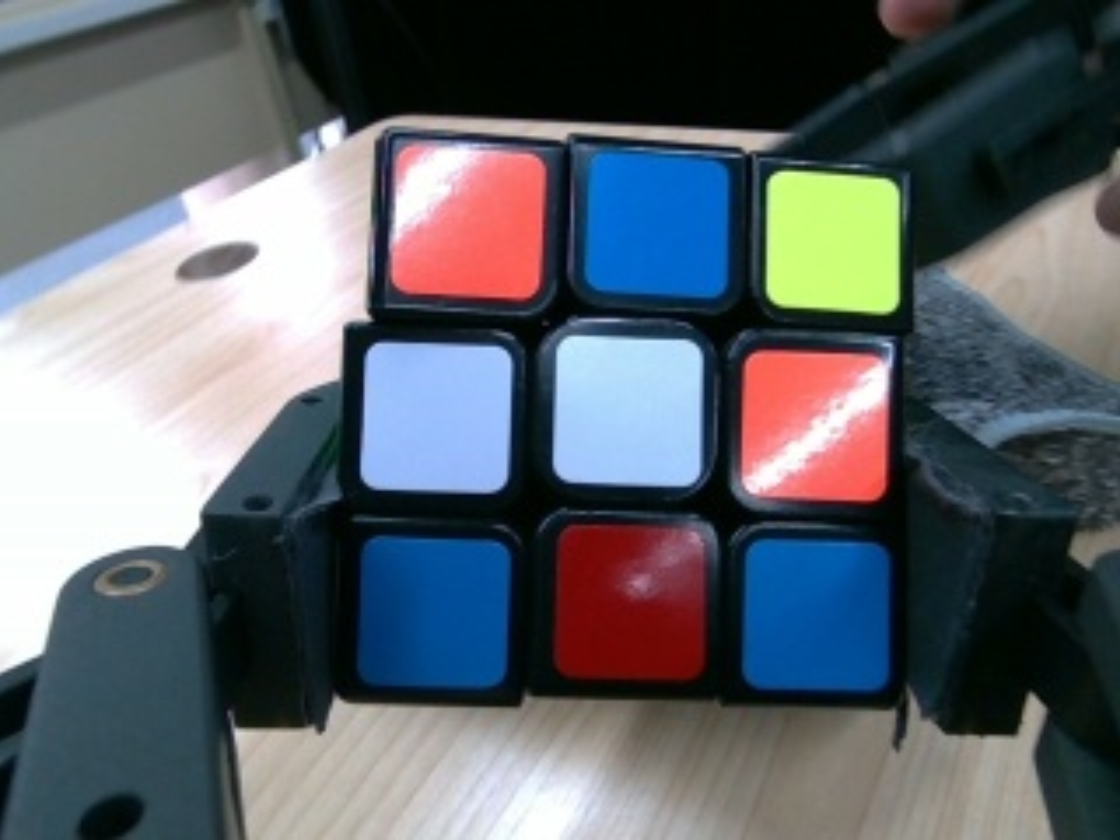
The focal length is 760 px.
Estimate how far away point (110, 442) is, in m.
0.308
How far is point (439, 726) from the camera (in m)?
0.185
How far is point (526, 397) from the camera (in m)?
0.080
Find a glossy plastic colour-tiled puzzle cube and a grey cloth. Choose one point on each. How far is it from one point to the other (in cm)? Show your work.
Glossy plastic colour-tiled puzzle cube: at (624, 474), depth ≈ 7.9 cm
Grey cloth: at (1104, 439), depth ≈ 19.8 cm
Gap in the image plane ≈ 14.3 cm
Depth gap = 19.8 - 7.9 = 11.9 cm
Straight-line distance = √(gap in the image plane² + depth gap²) = √(14.3² + 11.9²) = 18.6 cm
